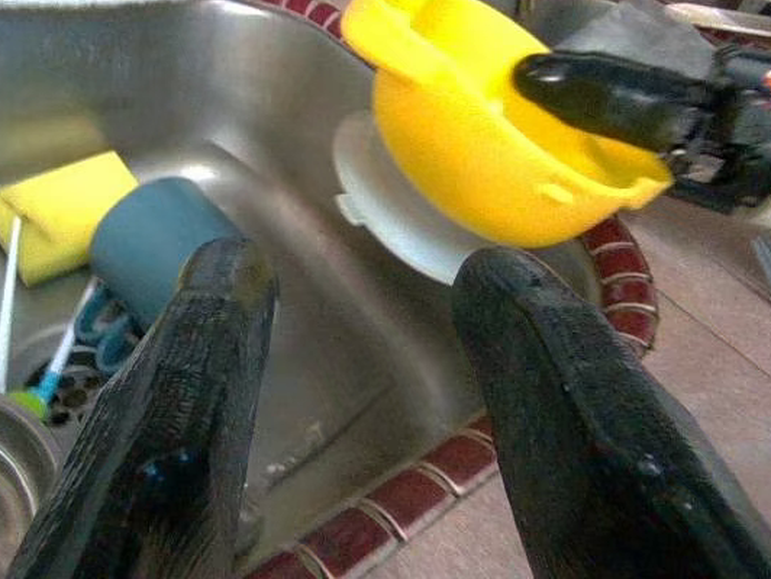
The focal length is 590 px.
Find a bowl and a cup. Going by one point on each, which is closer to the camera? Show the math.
Bowl: at (476, 131), depth ≈ 19.4 cm
Cup: at (152, 253), depth ≈ 31.8 cm
Depths: 19.4 < 31.8
Answer: bowl
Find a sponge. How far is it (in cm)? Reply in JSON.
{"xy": [57, 208], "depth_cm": 36.0}
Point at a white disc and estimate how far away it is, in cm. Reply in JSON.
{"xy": [399, 219], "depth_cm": 23.1}
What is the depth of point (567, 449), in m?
0.06
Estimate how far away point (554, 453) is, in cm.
6.7
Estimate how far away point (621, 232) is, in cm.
25.7
